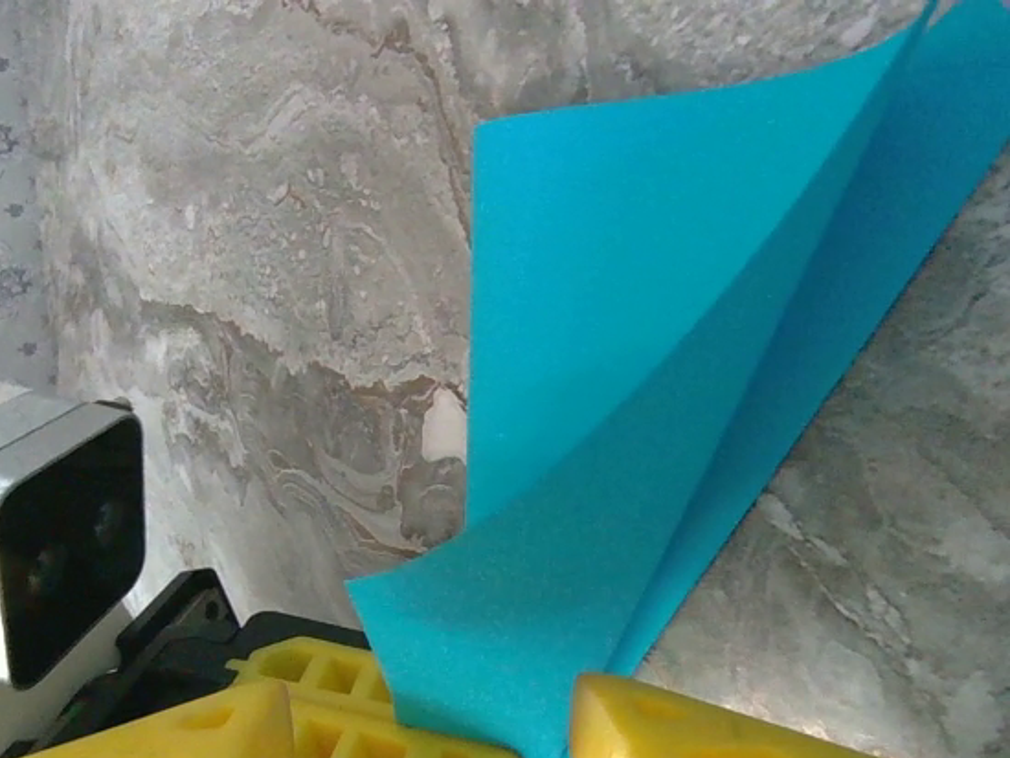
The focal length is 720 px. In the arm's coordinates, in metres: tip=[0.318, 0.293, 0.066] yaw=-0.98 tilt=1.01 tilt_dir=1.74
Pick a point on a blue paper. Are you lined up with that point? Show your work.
Blue paper: pixel (689, 257)
Where the gripper would land if it went straight down: (658, 635)
Gap right in the picture ~ 0.006 m
Gap up in the picture ~ 0.061 m
Picture right, in the arm's axes = (cos(yaw), sin(yaw)) = (cos(-0.98), sin(-0.98)) = (0.557, -0.830)
Picture up, in the arm's axes = (-sin(yaw), cos(yaw)) = (0.830, 0.557)
Move = gap right * picture right + gap up * picture up = 0.006 * (0.557, -0.830) + 0.061 * (0.830, 0.557) = (0.054, 0.029) m
Target = tip + move = (0.318, 0.293) + (0.054, 0.029) = (0.372, 0.322) m
Length of the move = sqrt(0.054**2 + 0.029**2) = 0.061 m
Lined up (within 0.02 m)? 0.061 >= 0.02, so no
